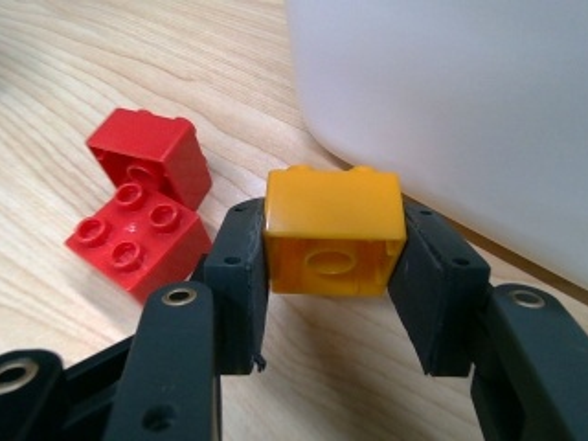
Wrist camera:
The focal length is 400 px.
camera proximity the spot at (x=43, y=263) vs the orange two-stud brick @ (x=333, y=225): the orange two-stud brick @ (x=333, y=225)
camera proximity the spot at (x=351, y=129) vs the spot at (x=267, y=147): the spot at (x=351, y=129)
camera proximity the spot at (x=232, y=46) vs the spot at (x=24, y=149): the spot at (x=24, y=149)
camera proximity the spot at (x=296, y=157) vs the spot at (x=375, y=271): the spot at (x=375, y=271)
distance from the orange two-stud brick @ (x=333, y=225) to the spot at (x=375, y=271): 20 mm
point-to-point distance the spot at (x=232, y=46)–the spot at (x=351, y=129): 118 mm
